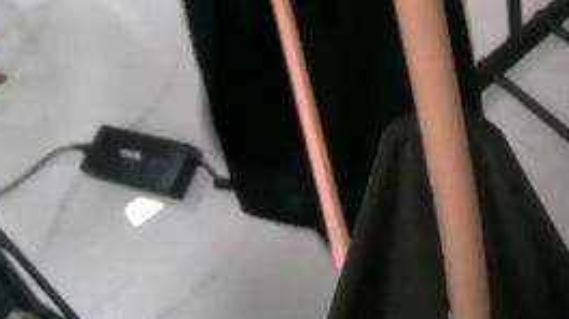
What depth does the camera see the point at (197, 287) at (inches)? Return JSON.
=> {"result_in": 47.2}
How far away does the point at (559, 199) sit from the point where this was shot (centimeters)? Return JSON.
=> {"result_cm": 106.3}
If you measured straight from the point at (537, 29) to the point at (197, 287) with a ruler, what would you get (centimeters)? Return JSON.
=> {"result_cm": 74.1}
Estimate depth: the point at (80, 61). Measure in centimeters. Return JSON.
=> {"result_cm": 150.3}
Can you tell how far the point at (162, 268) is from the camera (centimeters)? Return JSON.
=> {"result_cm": 123.6}
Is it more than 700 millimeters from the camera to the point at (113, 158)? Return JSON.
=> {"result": true}
